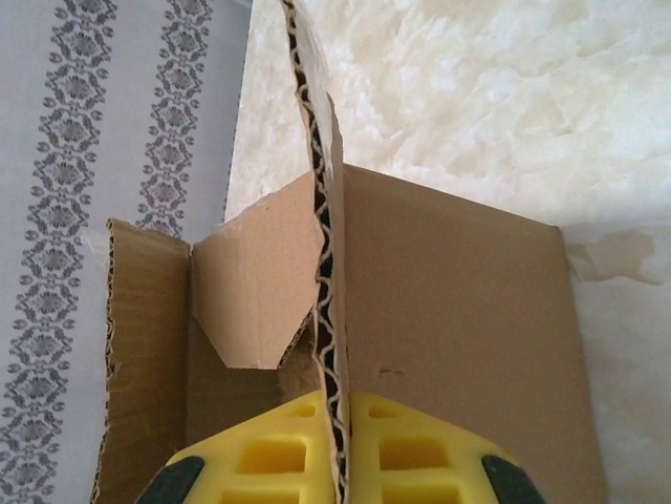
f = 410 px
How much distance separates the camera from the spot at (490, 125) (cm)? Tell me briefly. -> Estimated at 27.6 centimeters.
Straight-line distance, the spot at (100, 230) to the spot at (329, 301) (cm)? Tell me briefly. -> About 63.1 centimeters apart.
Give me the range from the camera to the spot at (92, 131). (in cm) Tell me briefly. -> Close to 58.1 centimeters.
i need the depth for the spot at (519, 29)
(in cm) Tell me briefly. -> Close to 26.5 centimeters.
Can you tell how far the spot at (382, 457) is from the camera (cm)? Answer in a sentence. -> I'd estimate 7.1 centimeters.
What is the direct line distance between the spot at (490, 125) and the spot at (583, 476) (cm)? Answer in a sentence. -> I'd say 20.9 centimeters.
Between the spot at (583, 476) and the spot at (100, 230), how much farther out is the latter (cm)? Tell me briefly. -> 41.0 centimeters, approximately.
